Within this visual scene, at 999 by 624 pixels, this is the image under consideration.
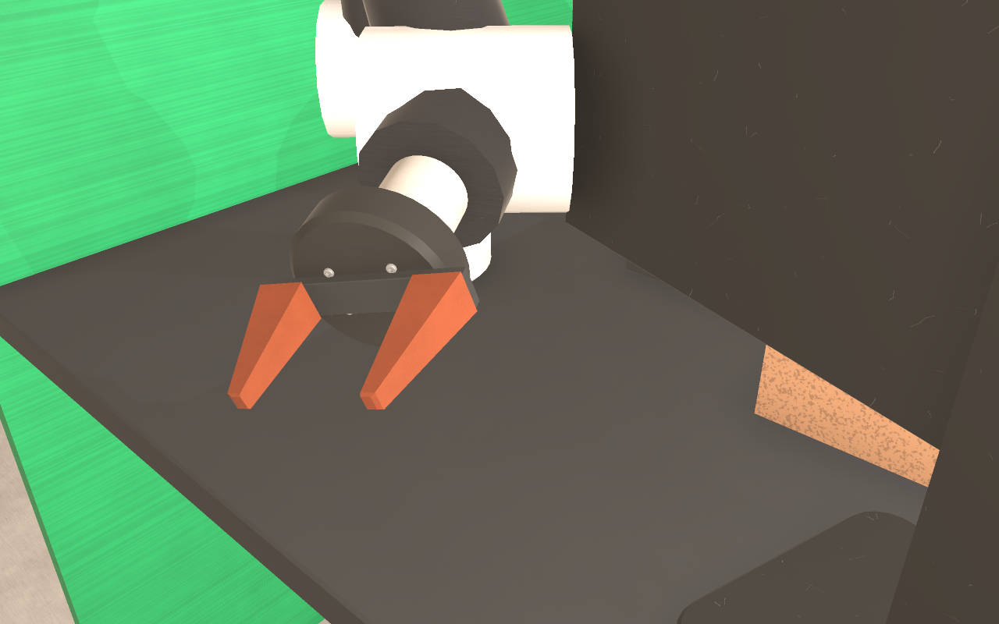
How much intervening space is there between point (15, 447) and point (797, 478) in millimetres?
703

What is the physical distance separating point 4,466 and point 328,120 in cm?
122.5

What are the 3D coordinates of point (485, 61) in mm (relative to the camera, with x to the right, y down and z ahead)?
(-8, -135, 473)

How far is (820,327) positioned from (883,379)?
3.7 centimetres

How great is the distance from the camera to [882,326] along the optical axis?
1.223 feet

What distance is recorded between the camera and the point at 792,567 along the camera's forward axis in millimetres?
471

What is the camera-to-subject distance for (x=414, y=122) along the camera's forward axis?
0.45m

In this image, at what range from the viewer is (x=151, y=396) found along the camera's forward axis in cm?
62.7

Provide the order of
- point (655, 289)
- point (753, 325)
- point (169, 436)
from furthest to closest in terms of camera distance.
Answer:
1. point (655, 289)
2. point (169, 436)
3. point (753, 325)

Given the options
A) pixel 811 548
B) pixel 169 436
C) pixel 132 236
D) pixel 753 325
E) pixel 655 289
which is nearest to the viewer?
pixel 753 325

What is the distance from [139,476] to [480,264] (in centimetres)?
46.6

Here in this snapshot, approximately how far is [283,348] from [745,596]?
26.5 cm

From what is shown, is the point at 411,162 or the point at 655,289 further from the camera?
the point at 655,289

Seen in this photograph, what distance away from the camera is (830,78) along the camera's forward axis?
0.36 meters

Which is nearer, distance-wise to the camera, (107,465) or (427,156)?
(427,156)

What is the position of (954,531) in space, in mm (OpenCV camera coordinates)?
(174, 84, 337)

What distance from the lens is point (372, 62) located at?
0.47 m

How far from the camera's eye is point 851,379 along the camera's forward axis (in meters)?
0.40

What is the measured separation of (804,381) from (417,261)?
0.30 meters

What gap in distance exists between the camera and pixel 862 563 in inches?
18.61

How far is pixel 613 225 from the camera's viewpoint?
0.52 m

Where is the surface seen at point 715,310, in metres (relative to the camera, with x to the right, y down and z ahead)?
(0.113, -0.001, 0.462)

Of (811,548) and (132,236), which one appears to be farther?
(132,236)
